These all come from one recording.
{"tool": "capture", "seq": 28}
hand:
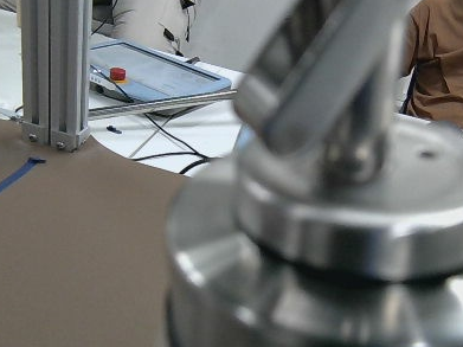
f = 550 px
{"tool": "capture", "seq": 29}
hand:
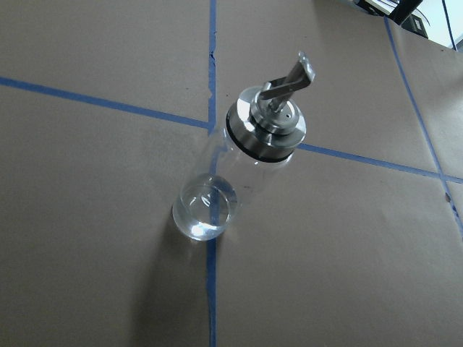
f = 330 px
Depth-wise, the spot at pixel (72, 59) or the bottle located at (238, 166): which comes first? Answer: bottle located at (238, 166)
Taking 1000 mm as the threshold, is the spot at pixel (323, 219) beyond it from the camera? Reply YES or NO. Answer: NO
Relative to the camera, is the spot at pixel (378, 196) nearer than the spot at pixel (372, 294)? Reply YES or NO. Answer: NO
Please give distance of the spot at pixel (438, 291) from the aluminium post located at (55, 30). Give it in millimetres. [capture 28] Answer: 481
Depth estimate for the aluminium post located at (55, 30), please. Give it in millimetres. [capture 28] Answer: 558
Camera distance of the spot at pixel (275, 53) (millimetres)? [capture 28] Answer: 169
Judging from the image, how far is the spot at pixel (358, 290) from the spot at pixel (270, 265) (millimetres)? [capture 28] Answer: 32
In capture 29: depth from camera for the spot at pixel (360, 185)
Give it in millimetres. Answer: 466
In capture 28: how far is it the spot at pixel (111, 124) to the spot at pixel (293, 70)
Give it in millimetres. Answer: 805
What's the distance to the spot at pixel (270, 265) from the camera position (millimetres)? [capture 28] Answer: 195
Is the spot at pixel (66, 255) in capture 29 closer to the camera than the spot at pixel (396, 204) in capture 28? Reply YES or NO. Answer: NO
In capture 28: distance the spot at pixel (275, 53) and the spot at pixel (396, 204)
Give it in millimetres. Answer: 64
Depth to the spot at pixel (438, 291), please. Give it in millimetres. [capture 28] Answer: 189
